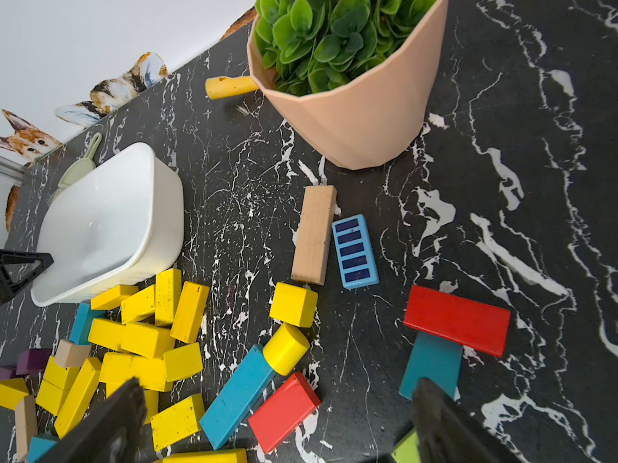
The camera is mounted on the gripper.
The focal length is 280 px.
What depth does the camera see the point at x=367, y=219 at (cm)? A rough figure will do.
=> Approx. 27 centimeters
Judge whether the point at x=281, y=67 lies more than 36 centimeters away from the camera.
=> No
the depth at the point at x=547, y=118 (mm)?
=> Approx. 240 millimeters
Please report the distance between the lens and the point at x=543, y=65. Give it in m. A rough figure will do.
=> Approx. 0.25 meters
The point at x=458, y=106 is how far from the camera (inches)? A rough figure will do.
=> Approx. 11 inches
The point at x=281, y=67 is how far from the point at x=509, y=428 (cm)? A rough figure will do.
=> Approx. 28 centimeters
